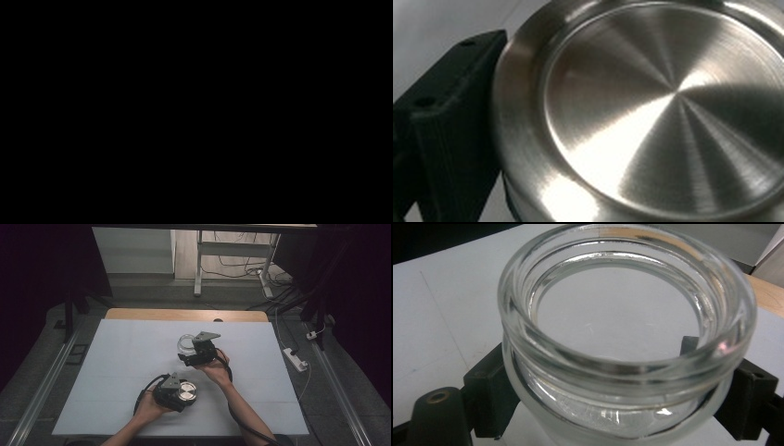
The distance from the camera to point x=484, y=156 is 0.09m.
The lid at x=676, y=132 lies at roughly 0.08m from the camera.
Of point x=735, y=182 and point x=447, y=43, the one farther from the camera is point x=447, y=43.
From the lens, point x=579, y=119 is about 0.08m away.
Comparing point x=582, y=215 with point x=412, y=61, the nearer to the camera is point x=582, y=215.
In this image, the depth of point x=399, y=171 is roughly 0.08m.
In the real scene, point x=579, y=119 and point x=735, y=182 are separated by 0.03m, point to point.
